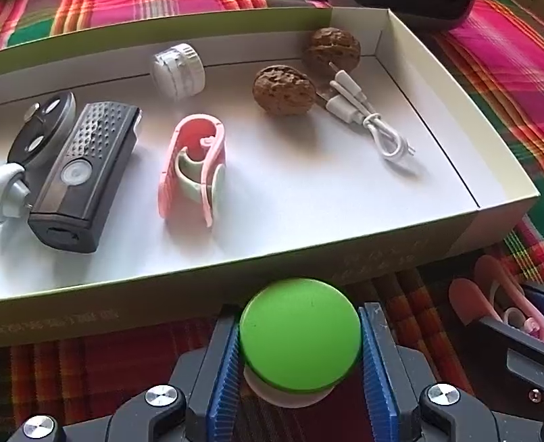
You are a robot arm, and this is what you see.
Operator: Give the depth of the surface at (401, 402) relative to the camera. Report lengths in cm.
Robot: about 7.4 cm
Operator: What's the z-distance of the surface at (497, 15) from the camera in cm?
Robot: about 33.3 cm
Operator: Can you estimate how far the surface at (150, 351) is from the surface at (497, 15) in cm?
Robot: about 41.4 cm
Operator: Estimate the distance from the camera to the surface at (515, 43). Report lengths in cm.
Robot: about 29.8 cm
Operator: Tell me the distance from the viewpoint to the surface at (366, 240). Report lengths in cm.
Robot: about 12.1 cm
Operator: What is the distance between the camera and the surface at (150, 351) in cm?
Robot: about 13.0 cm
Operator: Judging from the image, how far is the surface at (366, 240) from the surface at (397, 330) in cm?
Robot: about 4.3 cm
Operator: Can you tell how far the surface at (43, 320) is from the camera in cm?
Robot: about 11.1 cm
